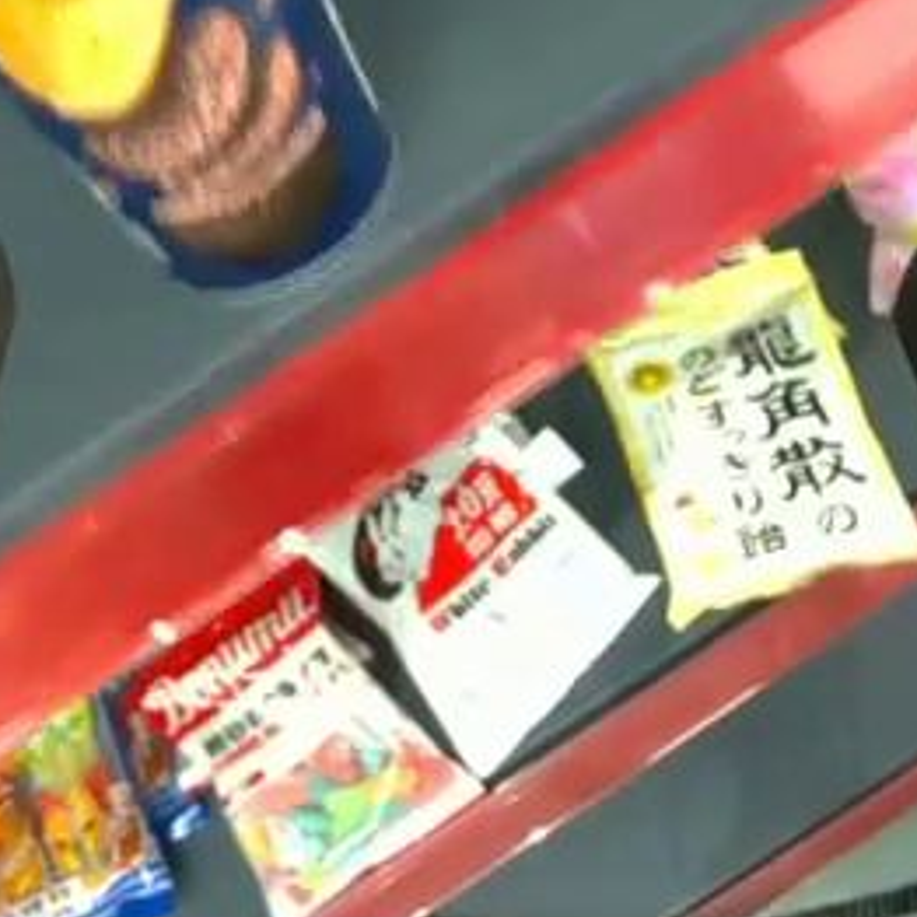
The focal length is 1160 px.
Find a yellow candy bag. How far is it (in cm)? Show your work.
Position in the image: (722, 379)
Opposite edges: (630, 470), (857, 399)
Size in the image = sqrt((857 - 630)**2 + (470 - 399)**2) = 238 px
Actual size ~ 12.5 cm
Depth = focal length * actual size / size in the image = 1160 * 12.5 / 238 = 60.9 cm
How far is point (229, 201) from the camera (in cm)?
24.2
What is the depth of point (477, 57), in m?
0.28
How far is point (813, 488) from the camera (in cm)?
59.9
